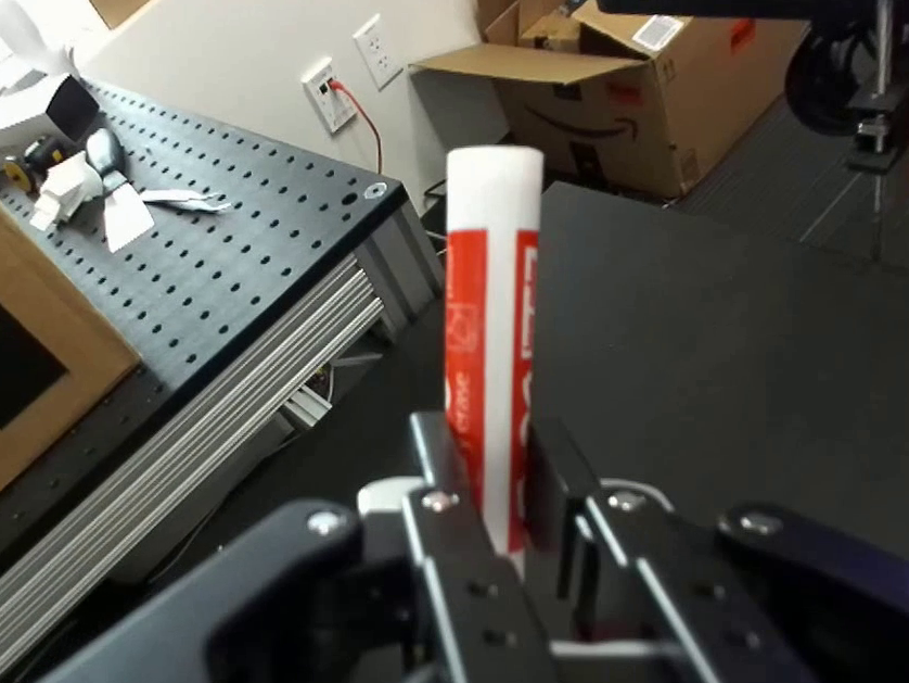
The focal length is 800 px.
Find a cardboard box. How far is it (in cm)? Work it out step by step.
Position in the image: (632, 108)
Opposite edges: (419, 62), (759, 114)
Size in pixels = sqrt((759 - 419)**2 + (114 - 62)**2) = 344 px
Real size ~ 59.7 cm
Depth = focal length * real size / size in pixels = 800 * 59.7 / 344 = 138.8 cm
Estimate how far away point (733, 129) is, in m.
1.374
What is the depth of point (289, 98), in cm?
126.4
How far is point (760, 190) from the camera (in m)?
1.304
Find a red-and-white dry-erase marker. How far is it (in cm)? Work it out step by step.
Position in the image: (493, 173)
Opposite edges: (444, 354), (532, 356)
Size in pixels = sqrt((532 - 444)**2 + (356 - 354)**2) = 88 px
Real size ~ 1.7 cm
Depth = focal length * real size / size in pixels = 800 * 1.7 / 88 = 15.5 cm
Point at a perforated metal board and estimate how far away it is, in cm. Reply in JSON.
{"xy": [199, 283], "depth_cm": 48.8}
